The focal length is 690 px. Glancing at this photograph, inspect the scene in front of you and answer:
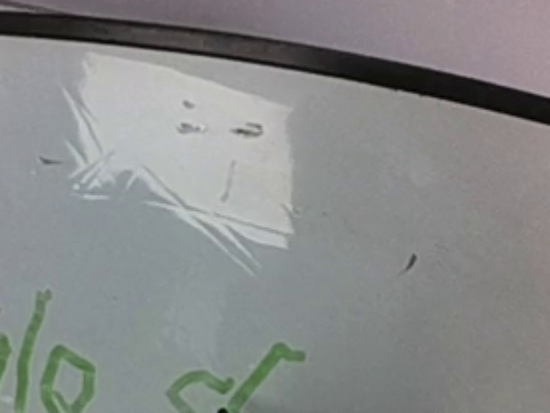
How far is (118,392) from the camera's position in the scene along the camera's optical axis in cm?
14.5

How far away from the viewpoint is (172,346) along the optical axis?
143 millimetres

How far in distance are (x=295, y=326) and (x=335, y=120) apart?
0.140 feet

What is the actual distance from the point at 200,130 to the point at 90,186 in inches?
1.03

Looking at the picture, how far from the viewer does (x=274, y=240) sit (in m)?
0.140

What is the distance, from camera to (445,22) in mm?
589

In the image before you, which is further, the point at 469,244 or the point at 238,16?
the point at 238,16

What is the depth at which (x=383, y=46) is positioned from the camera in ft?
2.055

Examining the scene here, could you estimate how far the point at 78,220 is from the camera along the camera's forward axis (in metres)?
0.143

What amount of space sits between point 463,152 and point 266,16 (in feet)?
1.820

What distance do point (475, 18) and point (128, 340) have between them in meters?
0.517

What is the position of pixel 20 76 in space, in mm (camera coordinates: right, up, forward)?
(-55, 30, 142)

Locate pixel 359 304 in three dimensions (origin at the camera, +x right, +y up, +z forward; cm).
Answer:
(1.7, -2.0, 13.9)

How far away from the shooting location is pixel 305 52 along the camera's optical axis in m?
0.138

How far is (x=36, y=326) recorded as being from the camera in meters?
0.145

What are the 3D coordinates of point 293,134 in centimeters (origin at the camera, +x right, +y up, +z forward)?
(0.4, 1.4, 13.8)

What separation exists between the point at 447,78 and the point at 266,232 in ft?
0.160

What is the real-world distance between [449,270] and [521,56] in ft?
1.621

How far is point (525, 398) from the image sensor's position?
0.138m

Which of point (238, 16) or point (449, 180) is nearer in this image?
point (449, 180)
